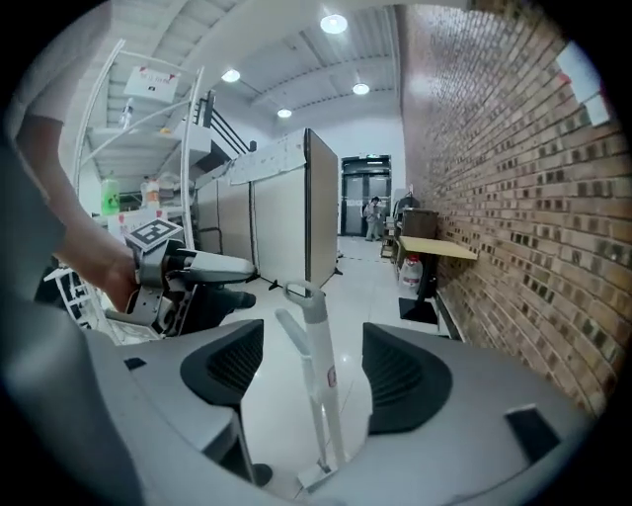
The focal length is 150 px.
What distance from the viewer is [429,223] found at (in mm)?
1567

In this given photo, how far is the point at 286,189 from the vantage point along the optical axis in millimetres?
1487

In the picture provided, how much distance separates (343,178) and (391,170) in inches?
74.36

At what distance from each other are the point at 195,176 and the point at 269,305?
4.001 meters

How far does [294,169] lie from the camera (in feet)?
4.515

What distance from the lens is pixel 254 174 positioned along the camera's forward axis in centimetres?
168.9

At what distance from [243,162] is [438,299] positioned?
2.970 metres

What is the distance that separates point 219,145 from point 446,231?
5.028 meters

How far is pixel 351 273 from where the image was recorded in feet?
7.741

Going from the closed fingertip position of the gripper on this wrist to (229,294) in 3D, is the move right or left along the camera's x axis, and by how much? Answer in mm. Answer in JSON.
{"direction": "left", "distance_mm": 96}

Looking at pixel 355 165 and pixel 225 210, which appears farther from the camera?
pixel 355 165

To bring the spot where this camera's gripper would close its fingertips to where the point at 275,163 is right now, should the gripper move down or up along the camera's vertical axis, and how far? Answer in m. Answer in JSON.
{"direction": "up", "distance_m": 1.017}

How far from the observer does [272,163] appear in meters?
1.508

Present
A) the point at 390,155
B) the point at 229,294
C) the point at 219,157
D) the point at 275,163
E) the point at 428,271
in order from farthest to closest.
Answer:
the point at 390,155, the point at 219,157, the point at 275,163, the point at 428,271, the point at 229,294

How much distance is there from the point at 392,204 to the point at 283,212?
484.1cm

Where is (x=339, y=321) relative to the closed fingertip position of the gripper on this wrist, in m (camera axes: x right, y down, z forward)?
(0.265, 0.597, 1.169)

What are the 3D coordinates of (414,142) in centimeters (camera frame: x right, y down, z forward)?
(259.9, -272.0, 280.8)

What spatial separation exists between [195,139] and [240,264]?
379.6cm

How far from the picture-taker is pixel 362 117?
4528 mm

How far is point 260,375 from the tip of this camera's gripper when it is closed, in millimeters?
1021

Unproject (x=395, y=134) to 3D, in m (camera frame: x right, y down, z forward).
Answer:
(3.136, -4.305, 4.255)

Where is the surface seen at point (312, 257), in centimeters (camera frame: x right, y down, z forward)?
(1.6, 7.1, 158.7)

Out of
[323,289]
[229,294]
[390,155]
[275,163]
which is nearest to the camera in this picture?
[229,294]

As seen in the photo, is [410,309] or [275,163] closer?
[410,309]

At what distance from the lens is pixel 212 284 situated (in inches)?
6.81

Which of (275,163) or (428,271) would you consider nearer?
(428,271)

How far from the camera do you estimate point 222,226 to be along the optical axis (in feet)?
7.571
